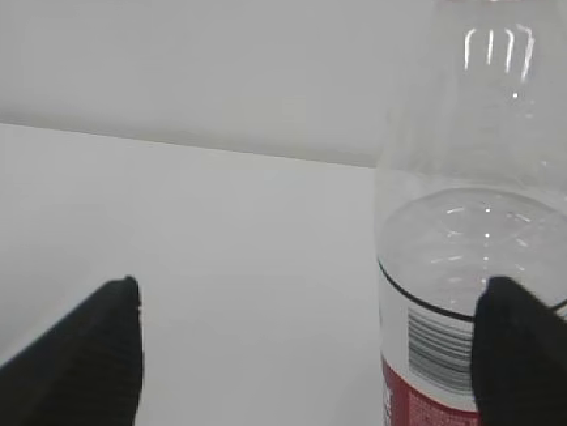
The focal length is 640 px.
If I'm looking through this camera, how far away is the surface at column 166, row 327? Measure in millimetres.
It's 350 millimetres away.

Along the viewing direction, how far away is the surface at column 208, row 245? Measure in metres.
I'd say 0.408 metres.

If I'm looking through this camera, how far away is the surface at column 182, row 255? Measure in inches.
Depth: 15.8 inches.

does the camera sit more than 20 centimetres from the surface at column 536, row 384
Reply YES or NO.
NO.

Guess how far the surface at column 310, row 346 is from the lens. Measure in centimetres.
Somewhere near 32.5 centimetres.

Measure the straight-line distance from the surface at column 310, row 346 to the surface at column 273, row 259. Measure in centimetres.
7.7 centimetres or so.

